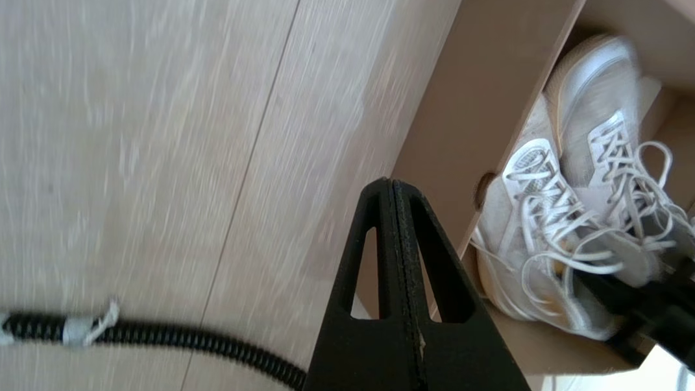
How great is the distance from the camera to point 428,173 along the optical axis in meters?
0.338

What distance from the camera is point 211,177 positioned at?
0.344 meters

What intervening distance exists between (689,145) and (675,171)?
0.099 ft

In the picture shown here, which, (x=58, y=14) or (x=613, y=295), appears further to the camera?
(x=613, y=295)

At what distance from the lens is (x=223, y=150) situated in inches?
13.31

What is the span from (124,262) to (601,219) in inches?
16.70

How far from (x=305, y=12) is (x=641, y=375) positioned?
0.851 meters

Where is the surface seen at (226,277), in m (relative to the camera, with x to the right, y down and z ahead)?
(-0.111, 0.076, 0.383)

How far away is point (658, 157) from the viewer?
46.4 centimetres

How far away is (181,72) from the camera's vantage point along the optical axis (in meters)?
0.308

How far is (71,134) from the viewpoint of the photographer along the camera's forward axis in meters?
0.301

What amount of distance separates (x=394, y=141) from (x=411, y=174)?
3.9 centimetres

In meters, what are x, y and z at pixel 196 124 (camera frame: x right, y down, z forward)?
(-0.115, -0.054, 0.325)

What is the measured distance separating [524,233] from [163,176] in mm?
308

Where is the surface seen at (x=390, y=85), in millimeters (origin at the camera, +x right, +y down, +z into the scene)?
(37, -92, 359)

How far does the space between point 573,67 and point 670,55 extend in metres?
0.103

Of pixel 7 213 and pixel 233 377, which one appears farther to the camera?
pixel 233 377

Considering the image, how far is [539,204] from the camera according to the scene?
1.199 feet

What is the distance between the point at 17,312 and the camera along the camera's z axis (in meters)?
0.333

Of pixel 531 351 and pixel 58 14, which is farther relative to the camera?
pixel 531 351

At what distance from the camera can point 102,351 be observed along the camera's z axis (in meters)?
0.375
